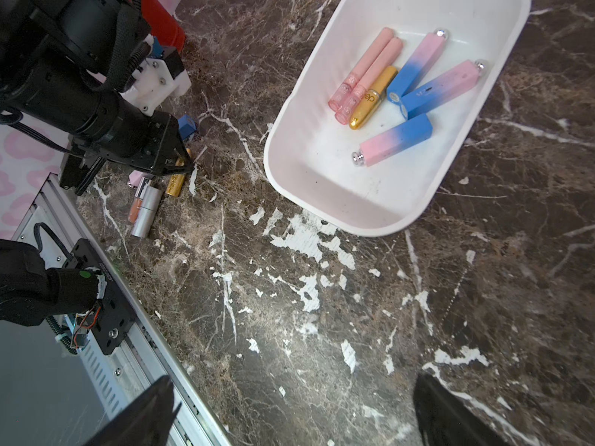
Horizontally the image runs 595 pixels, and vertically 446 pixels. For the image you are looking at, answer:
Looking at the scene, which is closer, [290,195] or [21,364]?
[290,195]

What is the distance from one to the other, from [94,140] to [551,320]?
437mm

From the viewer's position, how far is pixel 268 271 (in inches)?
11.98

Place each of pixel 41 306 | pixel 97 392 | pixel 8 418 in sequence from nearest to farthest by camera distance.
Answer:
pixel 41 306
pixel 97 392
pixel 8 418

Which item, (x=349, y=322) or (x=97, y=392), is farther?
(x=97, y=392)

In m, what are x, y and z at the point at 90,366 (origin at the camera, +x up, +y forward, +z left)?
(-0.204, 0.375, 0.317)

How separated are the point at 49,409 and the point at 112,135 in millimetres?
434

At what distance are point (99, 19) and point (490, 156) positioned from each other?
35.5 centimetres

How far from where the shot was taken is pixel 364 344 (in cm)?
25.1

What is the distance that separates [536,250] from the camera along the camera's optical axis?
0.219 m

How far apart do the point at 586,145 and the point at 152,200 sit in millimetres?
498

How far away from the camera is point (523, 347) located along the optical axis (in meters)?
0.209

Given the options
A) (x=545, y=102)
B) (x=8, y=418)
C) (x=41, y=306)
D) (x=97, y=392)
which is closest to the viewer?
(x=545, y=102)

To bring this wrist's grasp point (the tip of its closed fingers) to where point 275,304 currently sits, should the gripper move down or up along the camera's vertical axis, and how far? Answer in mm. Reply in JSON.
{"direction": "down", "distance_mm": 39}

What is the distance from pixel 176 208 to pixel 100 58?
20.6 cm

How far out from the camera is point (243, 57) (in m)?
0.394

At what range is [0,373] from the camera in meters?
0.451

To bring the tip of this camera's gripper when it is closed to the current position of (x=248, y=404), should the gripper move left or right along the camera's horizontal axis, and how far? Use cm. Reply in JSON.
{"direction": "left", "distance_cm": 5.4}

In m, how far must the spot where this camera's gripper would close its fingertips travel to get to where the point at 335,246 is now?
0.193

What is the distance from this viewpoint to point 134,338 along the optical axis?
0.360 meters

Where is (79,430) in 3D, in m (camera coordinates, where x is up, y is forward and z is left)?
(-0.282, 0.356, 0.318)

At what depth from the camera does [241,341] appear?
298mm

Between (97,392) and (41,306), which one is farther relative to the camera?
(97,392)

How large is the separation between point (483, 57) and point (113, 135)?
38.3cm

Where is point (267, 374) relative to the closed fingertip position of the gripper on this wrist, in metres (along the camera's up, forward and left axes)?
(-0.107, 0.184, 0.033)

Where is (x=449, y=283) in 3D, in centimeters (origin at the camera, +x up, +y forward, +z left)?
(-5.2, 23.6, -14.1)

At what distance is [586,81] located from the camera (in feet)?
0.754
